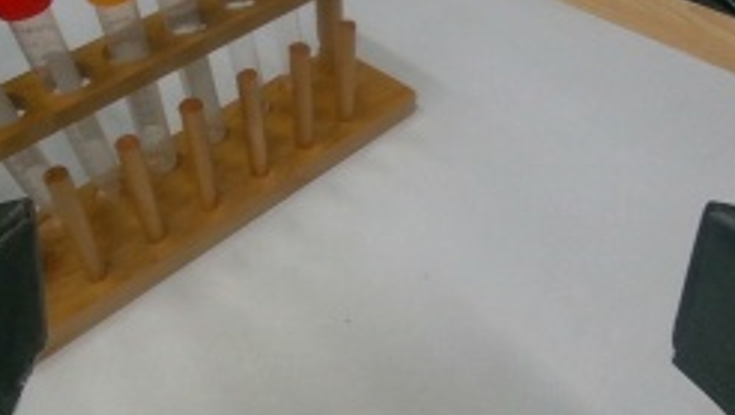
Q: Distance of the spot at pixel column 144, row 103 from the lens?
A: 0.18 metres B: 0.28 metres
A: B: 0.28 metres
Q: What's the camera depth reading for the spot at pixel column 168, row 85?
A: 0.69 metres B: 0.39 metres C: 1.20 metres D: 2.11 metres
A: B: 0.39 metres
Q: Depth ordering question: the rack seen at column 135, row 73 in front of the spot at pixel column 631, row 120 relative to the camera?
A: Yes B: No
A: A: Yes
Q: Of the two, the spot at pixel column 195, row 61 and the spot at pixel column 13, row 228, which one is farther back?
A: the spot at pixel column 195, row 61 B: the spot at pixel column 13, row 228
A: A: the spot at pixel column 195, row 61
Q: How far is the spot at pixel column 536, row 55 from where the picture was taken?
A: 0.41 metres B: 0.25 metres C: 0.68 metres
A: A: 0.41 metres
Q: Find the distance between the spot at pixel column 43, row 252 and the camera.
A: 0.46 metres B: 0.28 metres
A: B: 0.28 metres
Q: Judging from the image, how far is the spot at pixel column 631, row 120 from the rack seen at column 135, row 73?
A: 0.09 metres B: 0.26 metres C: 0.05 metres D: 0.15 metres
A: B: 0.26 metres
